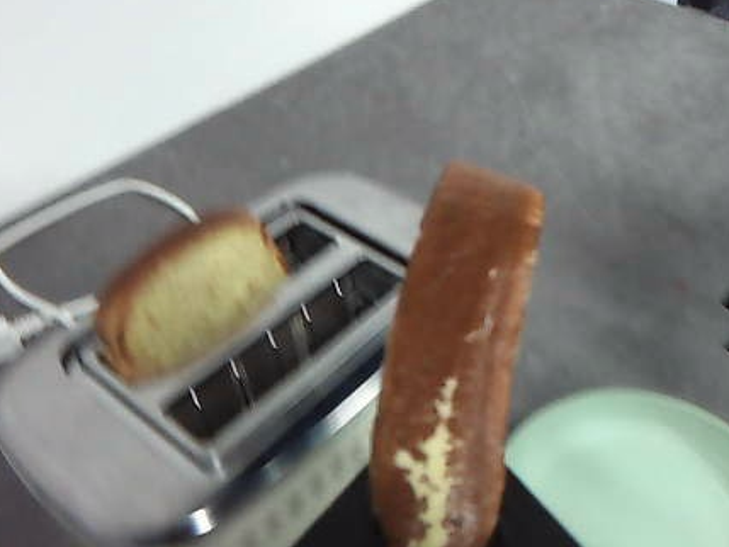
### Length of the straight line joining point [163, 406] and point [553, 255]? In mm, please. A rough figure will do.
430 millimeters

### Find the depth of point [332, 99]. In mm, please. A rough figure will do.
922 millimeters

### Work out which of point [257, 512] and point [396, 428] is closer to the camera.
point [396, 428]

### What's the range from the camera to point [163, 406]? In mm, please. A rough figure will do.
378 millimeters

